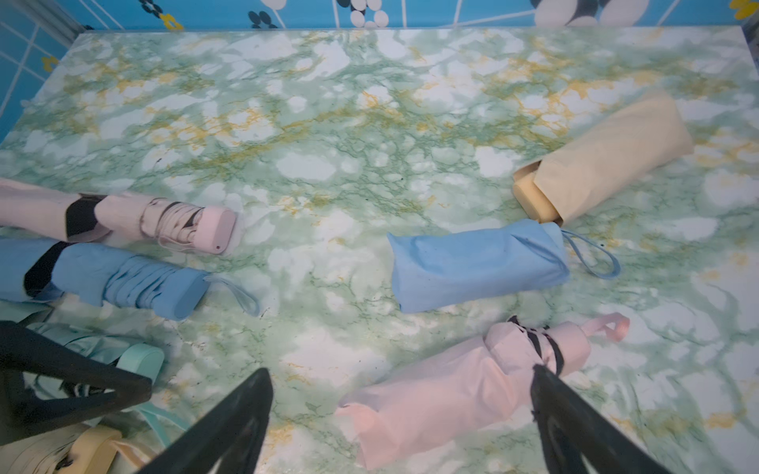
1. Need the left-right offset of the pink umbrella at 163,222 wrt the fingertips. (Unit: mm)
Left: 266 millimetres
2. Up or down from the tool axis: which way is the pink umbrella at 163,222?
Down
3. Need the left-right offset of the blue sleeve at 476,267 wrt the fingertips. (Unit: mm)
Right: 73 millimetres
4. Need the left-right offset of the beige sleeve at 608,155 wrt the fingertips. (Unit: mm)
Right: 217 millimetres
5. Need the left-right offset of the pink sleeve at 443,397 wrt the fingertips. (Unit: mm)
Right: 37 millimetres
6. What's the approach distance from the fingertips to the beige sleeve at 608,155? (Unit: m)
Around 0.215 metres
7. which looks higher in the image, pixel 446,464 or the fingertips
The fingertips
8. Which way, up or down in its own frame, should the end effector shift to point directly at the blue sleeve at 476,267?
Down
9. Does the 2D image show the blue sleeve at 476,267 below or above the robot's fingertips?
Above
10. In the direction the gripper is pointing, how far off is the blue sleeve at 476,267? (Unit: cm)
Around 14.0 centimetres
